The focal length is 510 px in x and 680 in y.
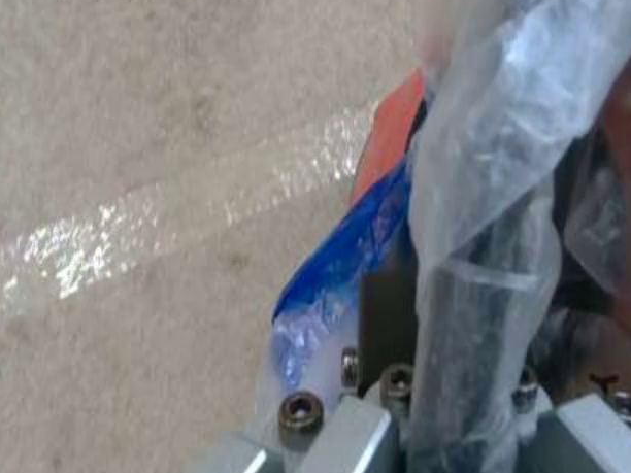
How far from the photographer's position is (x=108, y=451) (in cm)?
37.8

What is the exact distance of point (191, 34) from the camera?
41.6 centimetres

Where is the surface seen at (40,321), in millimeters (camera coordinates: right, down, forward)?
(-194, 46, 384)

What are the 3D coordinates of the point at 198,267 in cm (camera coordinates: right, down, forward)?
(-8.7, 1.8, 39.7)

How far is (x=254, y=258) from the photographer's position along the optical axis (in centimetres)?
40.1

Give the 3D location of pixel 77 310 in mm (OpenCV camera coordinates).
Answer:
(-170, 41, 387)

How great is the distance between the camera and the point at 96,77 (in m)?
0.406

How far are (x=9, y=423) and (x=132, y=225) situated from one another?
0.131 m

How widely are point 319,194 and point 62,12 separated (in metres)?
0.219

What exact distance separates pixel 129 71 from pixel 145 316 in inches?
5.60

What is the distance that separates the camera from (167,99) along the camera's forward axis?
409mm

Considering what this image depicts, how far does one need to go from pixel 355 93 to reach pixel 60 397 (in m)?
0.281

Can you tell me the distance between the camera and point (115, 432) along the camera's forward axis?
0.380 metres

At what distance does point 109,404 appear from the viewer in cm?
38.2

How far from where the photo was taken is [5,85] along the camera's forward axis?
401mm

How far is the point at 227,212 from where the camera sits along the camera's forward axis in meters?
0.403

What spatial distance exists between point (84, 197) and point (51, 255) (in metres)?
0.039

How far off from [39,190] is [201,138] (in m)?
0.118
